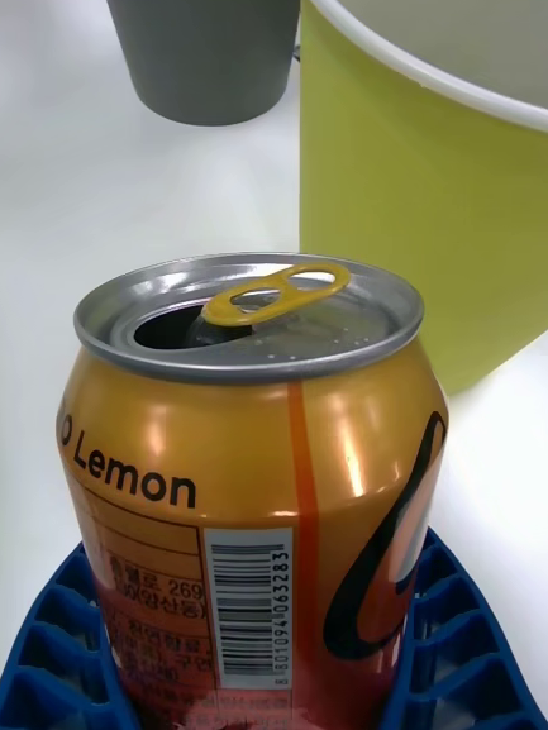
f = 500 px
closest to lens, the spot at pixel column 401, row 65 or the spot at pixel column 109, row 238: the spot at pixel column 401, row 65
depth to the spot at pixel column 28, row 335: 14.3 inches
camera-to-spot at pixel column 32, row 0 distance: 22.4 inches
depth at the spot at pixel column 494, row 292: 8.6 inches
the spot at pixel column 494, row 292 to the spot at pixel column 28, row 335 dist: 12.3 inches
